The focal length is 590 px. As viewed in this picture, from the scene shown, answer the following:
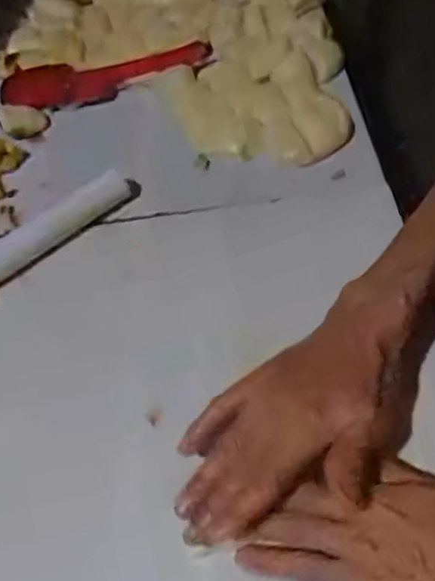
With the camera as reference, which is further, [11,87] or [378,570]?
[11,87]

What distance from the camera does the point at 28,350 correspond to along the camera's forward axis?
656 millimetres

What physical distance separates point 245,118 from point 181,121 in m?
0.060

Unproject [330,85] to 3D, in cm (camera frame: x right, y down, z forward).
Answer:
(11.5, -20.1, 61.3)

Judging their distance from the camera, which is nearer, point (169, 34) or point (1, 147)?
point (1, 147)

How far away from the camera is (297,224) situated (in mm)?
624

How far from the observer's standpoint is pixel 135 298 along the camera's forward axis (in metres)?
0.651

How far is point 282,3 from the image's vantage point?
0.693 metres

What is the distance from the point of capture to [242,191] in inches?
22.69

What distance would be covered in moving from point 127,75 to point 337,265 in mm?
289

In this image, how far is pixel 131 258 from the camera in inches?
24.26

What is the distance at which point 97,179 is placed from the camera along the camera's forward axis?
1.853 ft

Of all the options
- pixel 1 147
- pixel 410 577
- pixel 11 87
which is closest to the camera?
pixel 410 577

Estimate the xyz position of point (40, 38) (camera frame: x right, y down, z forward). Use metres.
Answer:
(-0.171, -0.245, 0.653)

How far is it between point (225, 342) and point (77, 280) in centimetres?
18.2

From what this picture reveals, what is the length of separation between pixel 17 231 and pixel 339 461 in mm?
342

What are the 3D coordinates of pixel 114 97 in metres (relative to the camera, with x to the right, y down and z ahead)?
(-0.097, -0.183, 0.622)

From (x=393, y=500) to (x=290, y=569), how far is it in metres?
0.071

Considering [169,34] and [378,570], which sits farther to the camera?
[169,34]

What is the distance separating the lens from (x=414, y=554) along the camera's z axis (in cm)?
27.5

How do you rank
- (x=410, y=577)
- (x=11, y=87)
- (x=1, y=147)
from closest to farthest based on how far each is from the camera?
(x=410, y=577)
(x=1, y=147)
(x=11, y=87)

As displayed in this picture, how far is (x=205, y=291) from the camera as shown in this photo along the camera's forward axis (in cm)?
66.1

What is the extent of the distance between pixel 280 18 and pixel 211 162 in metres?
0.226
